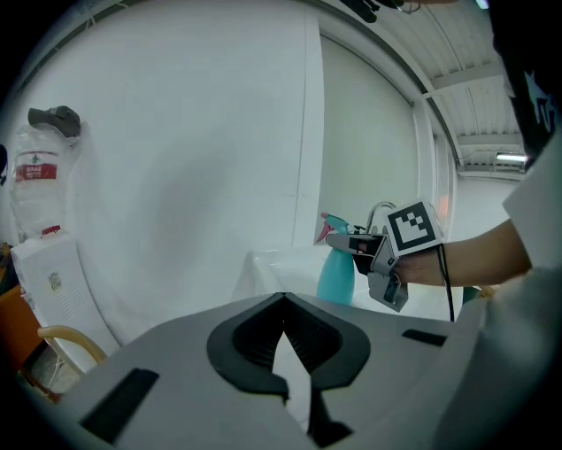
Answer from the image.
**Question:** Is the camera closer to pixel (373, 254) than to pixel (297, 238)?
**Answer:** yes

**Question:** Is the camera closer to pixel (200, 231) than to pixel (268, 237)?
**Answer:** yes

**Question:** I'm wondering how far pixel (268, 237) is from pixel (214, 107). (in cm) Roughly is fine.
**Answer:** 50 centimetres

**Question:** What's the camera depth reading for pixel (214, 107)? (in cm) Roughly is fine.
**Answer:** 34 centimetres

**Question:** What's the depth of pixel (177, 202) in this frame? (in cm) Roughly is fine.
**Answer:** 36 centimetres

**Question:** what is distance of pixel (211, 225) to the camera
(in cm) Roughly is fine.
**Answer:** 41 centimetres

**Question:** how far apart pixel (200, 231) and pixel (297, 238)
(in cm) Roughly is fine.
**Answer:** 35 centimetres

